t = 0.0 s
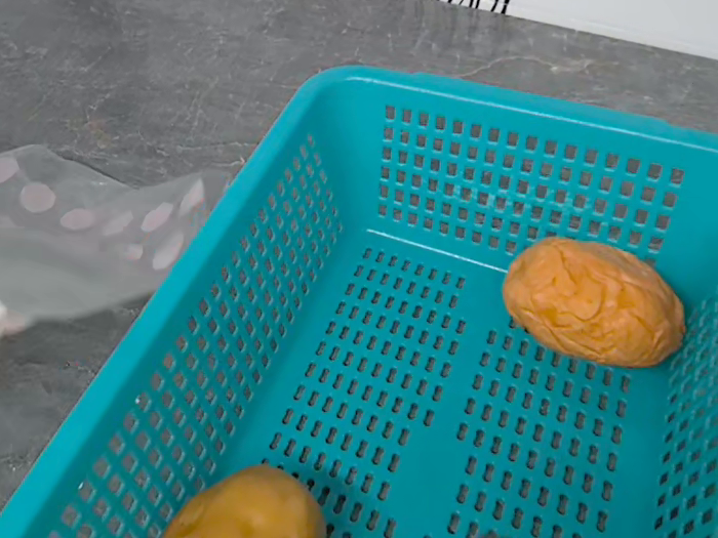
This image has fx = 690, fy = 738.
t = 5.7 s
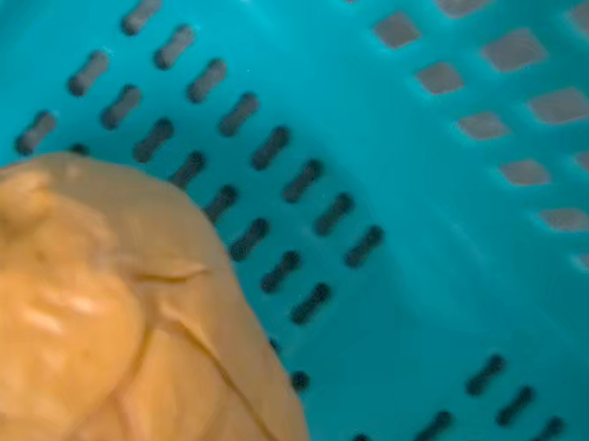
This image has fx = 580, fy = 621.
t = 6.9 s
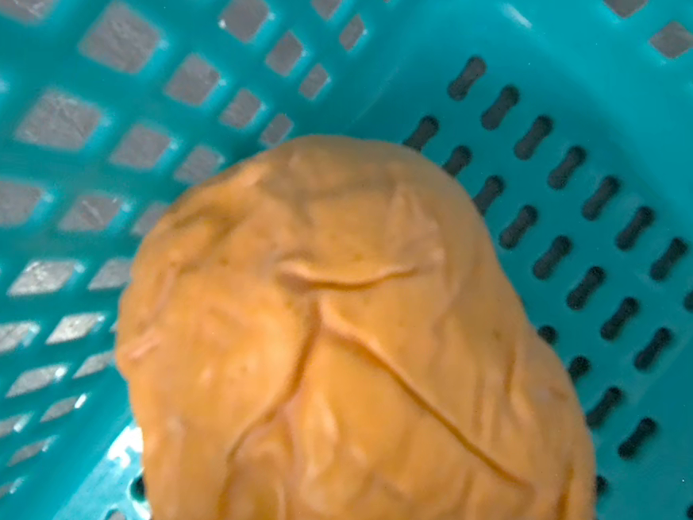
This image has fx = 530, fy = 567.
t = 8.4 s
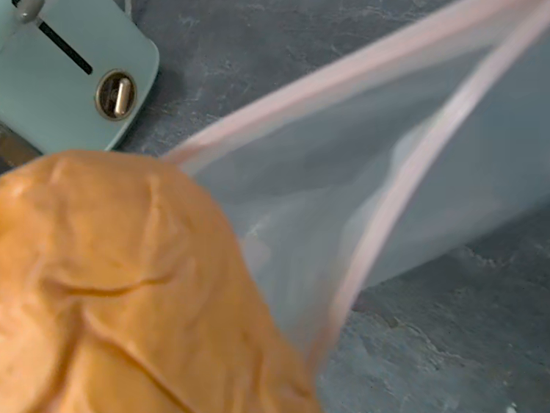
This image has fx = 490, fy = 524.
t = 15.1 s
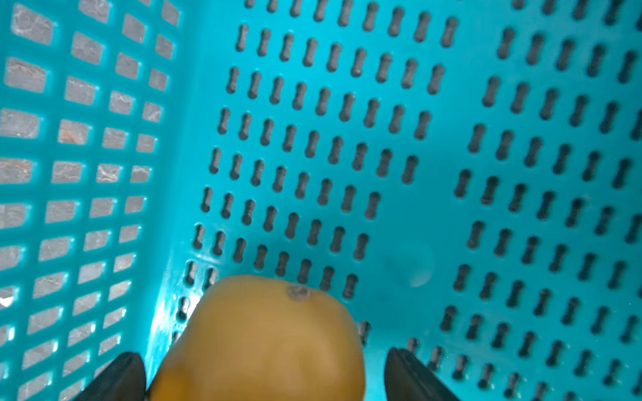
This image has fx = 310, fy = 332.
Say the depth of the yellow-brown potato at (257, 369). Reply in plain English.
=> I'd estimate 7.8 cm.
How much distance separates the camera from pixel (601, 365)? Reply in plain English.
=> That's 12.5 cm.
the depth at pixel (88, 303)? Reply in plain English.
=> It's 9.7 cm away.
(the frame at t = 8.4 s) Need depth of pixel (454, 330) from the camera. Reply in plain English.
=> Looks like 26.8 cm.
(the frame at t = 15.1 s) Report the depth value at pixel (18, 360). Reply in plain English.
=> The depth is 7.6 cm.
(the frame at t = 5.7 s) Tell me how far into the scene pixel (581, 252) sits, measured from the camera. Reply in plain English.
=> 13.6 cm from the camera.
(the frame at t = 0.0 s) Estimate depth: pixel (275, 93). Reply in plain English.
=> The camera is 58.3 cm from pixel (275, 93).
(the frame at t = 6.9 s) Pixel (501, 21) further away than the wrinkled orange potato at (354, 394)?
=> Yes
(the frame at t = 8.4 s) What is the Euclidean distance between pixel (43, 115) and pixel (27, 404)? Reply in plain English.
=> Around 34.7 cm.
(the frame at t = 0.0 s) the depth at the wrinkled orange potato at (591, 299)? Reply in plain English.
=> 38.4 cm or so.
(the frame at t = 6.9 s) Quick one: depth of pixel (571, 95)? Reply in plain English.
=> Pixel (571, 95) sits about 10.3 cm away.
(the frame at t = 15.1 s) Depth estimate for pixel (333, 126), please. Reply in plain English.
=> Close to 11.5 cm.
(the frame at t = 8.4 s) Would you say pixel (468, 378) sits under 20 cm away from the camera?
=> No
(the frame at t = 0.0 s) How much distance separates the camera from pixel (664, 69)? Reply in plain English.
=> Pixel (664, 69) sits about 58.2 cm away.
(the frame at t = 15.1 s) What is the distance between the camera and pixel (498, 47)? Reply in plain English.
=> 11.3 cm from the camera.
